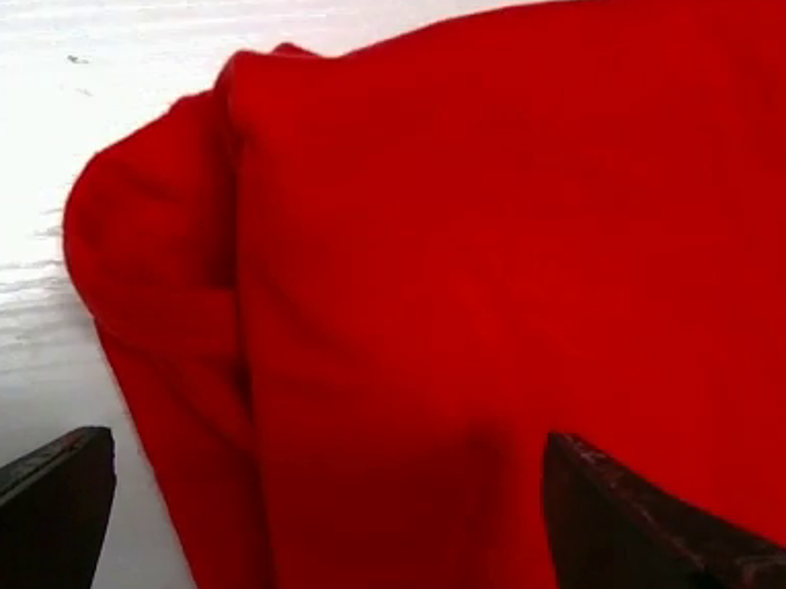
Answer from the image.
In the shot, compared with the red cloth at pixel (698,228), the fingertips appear lower.
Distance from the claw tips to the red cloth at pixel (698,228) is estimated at 4.2 in.
